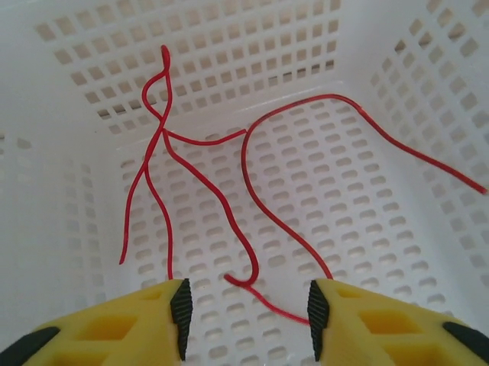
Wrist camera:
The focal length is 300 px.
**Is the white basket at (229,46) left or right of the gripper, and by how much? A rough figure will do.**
11 millimetres to the left.

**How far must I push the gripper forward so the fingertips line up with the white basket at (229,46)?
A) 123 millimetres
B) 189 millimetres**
A

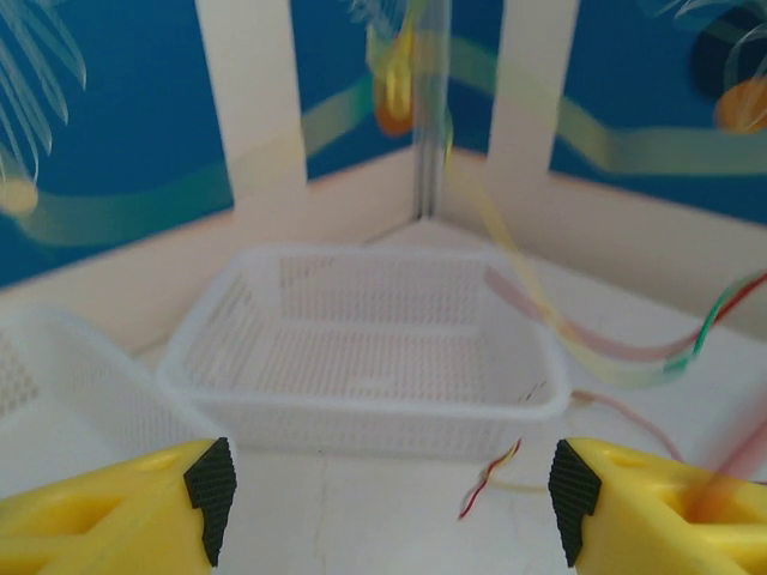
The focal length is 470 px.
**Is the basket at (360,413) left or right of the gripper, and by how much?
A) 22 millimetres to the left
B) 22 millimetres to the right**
A

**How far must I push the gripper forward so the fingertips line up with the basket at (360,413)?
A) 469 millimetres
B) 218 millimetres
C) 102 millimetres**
B

